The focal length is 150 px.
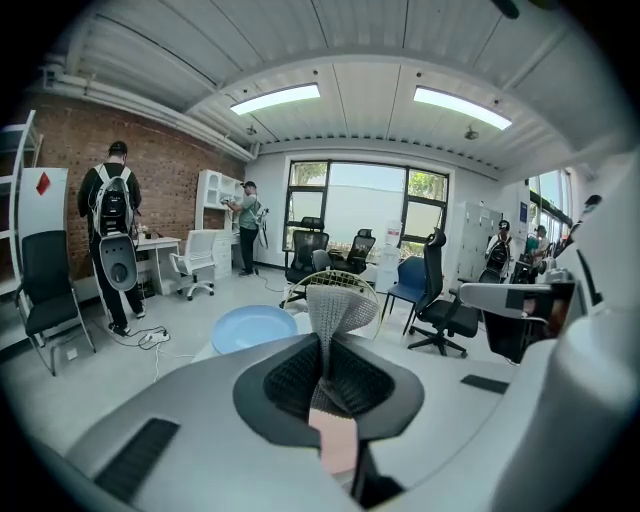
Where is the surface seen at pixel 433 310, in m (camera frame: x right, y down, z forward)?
(0.961, 0.452, 1.089)

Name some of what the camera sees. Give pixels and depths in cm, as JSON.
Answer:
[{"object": "blue plate", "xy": [255, 328], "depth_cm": 43.9}]

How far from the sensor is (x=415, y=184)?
8.587 ft

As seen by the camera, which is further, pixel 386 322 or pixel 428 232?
pixel 428 232

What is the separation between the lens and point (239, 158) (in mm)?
2848

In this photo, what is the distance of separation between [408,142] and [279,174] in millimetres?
2704

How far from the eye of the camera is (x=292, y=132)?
8.032ft

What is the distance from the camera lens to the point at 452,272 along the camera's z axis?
2.133m

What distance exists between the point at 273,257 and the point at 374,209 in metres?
2.425

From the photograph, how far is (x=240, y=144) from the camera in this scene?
2.804m

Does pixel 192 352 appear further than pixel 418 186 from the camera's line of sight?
No

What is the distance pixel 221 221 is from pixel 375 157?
3.379 meters

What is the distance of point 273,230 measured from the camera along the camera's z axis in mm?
3273

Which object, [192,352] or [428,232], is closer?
[192,352]

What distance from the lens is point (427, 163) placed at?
7.363ft

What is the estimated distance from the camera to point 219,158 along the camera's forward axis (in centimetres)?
241.2

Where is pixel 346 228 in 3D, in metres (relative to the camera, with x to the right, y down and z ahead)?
(0.524, -0.617, 3.105)

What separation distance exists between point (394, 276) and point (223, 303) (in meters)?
2.612
